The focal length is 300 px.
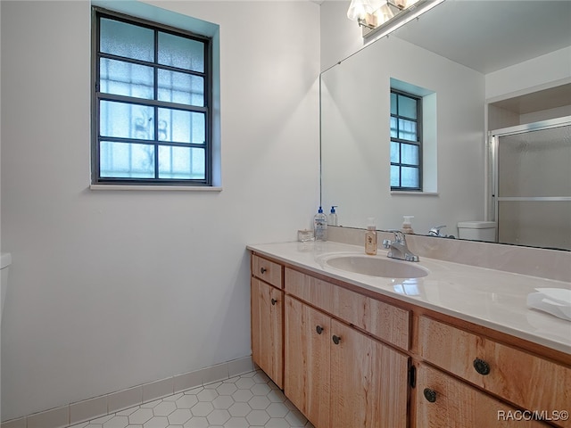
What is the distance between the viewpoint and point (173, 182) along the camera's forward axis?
5.75 feet

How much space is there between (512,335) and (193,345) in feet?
5.10

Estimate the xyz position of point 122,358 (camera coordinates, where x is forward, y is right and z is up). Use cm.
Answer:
(154, -84, -74)

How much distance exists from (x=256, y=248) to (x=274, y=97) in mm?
966

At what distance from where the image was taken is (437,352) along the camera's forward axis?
30.6 inches

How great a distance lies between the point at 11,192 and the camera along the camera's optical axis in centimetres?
130

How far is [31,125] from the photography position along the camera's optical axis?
1327 mm

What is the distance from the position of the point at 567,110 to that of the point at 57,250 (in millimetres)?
2101

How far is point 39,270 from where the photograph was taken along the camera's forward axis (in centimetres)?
136

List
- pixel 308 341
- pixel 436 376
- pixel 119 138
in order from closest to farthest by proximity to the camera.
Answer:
pixel 436 376
pixel 308 341
pixel 119 138

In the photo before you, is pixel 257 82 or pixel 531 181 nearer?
pixel 531 181

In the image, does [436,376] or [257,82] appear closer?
[436,376]

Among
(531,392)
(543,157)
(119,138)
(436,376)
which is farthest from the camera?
(119,138)

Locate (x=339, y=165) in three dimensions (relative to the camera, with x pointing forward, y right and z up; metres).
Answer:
(1.99, 0.36, 0.32)

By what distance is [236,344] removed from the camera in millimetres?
1825

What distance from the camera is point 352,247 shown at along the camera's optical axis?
1767 mm

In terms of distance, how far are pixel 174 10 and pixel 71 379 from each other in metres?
1.95

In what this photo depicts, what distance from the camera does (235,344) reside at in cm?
182

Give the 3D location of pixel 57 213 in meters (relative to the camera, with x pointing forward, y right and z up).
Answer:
(1.38, -1.05, 0.00)

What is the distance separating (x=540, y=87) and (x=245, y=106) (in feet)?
4.55

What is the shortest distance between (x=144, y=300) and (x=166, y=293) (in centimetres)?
11

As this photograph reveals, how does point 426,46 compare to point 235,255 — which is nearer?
point 426,46

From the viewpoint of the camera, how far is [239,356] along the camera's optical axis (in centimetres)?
183
